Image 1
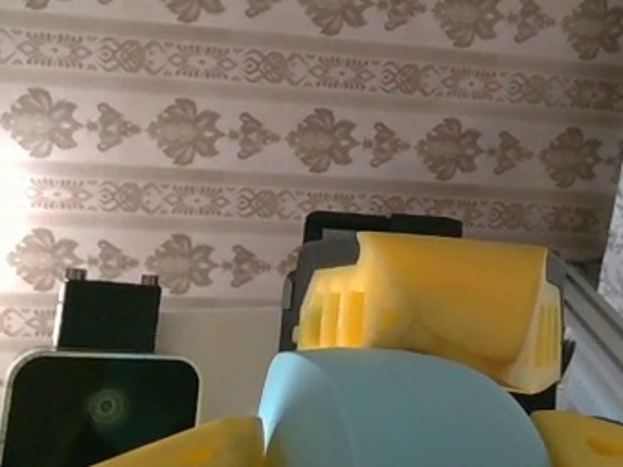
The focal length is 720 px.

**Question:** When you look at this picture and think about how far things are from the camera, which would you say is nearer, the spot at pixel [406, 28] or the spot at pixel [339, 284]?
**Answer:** spot at pixel [339, 284]

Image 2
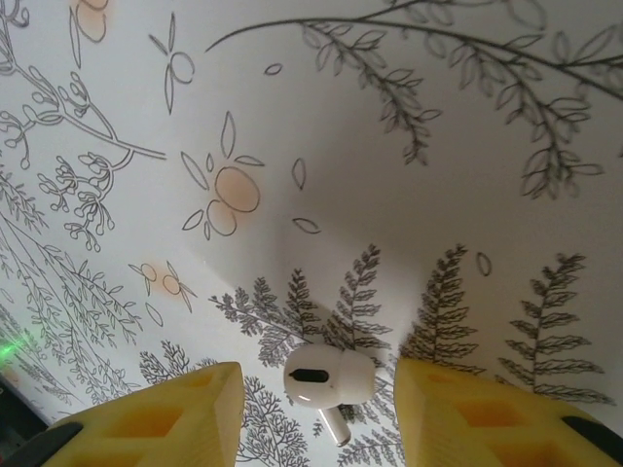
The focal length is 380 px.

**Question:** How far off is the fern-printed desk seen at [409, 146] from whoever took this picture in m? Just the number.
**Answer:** 0.073

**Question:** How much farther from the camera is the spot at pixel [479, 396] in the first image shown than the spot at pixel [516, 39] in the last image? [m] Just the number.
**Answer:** 0.021

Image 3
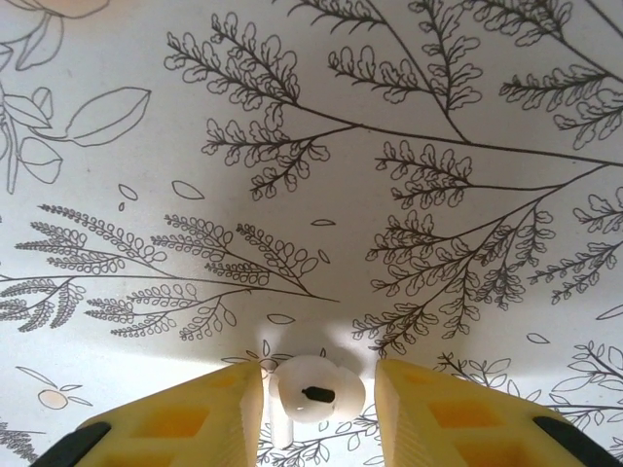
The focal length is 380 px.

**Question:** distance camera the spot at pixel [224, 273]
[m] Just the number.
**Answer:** 0.088

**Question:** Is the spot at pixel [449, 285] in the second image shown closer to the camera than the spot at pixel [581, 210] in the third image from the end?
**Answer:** Yes.

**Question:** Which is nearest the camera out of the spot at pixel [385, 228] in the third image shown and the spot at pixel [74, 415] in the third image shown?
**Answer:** spot at pixel [385, 228] in the third image shown

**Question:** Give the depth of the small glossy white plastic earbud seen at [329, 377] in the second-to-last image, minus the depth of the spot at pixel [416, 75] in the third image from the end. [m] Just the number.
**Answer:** -0.624

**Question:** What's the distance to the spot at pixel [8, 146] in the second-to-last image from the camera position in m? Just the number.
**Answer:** 0.124

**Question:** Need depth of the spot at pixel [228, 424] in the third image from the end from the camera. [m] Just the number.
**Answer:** 0.091

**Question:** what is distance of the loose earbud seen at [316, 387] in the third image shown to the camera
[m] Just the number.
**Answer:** 0.088

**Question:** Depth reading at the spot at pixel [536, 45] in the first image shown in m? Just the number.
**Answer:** 0.708

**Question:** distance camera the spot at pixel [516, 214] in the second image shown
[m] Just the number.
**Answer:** 0.070

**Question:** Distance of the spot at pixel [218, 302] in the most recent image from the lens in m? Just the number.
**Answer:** 0.091

